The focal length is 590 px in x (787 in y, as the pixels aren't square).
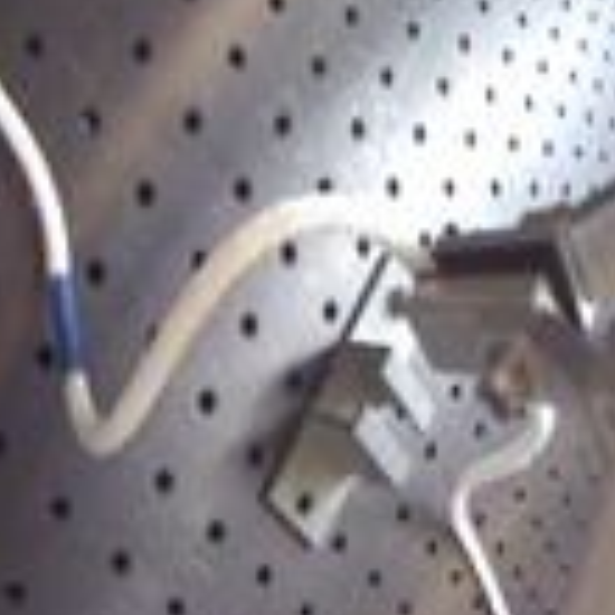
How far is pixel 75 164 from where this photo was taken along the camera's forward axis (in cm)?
16.6

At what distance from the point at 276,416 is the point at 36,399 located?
0.281ft

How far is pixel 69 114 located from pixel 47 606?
11.5 cm

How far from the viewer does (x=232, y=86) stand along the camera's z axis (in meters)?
0.20

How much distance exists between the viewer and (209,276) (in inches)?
5.50

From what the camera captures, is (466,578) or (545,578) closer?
(466,578)

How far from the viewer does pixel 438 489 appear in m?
0.26

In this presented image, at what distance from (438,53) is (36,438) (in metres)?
0.21

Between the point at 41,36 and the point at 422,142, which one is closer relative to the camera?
the point at 41,36

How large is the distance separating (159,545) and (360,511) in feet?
0.29

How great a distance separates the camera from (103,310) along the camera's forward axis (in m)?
0.17

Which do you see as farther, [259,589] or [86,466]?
[259,589]

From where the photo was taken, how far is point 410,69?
245 millimetres

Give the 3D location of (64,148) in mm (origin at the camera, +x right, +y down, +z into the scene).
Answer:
(-73, -36, 164)

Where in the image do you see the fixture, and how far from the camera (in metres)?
(366,427), 0.197 metres

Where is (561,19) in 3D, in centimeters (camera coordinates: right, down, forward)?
(15.6, -13.2, 32.1)

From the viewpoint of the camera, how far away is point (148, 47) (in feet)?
0.59

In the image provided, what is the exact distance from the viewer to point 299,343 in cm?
21.6
